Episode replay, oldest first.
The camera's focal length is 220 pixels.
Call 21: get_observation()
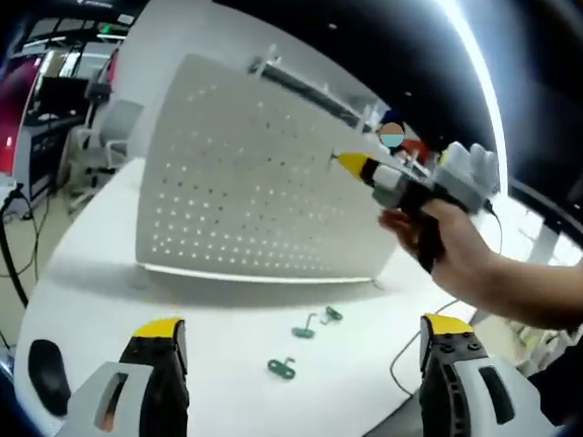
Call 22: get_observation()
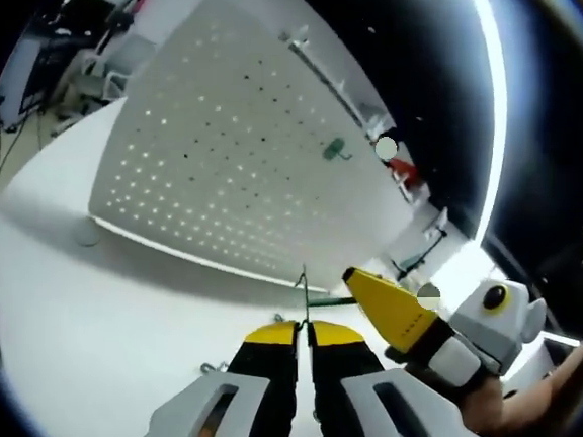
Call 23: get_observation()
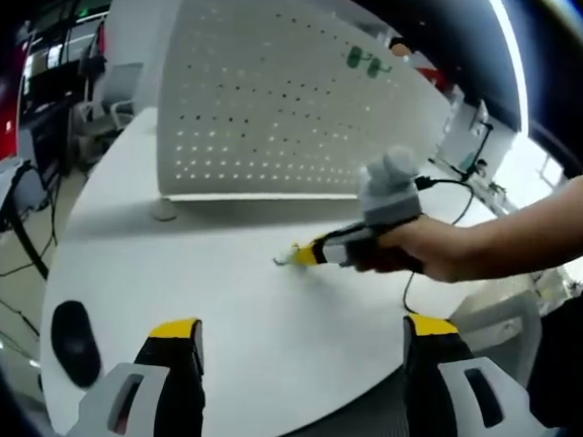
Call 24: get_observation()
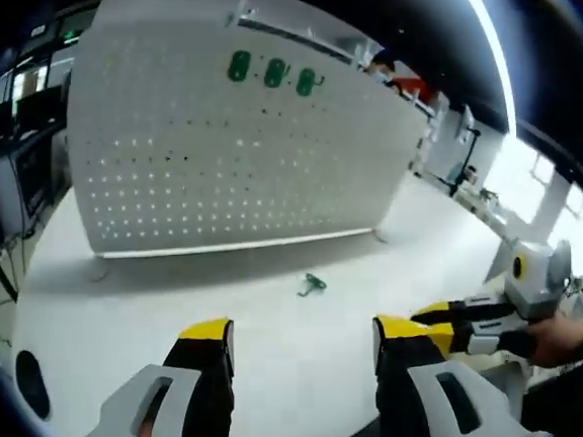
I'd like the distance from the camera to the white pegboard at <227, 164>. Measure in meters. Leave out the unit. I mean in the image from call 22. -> 0.286
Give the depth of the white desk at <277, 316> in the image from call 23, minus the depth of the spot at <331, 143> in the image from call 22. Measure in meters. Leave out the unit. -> -0.080
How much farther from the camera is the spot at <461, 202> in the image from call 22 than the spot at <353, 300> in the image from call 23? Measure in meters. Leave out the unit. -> 3.145
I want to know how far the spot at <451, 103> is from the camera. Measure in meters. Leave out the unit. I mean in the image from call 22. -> 1.850
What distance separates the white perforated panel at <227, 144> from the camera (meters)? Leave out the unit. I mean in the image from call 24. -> 0.284
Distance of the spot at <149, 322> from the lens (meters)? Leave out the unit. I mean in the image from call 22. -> 0.219
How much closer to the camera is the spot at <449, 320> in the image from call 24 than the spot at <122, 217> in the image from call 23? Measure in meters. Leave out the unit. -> 0.110
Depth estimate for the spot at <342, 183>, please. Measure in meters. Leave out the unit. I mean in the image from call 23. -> 0.495
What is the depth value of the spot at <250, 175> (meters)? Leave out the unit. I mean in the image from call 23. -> 0.385
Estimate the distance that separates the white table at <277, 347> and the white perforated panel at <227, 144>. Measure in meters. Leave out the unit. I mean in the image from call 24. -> 0.293
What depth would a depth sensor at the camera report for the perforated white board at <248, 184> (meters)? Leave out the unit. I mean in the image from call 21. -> 0.350
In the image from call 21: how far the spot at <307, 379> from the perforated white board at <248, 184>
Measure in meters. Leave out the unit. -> 0.332
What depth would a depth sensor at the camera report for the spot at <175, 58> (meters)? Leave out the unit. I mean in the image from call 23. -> 0.198
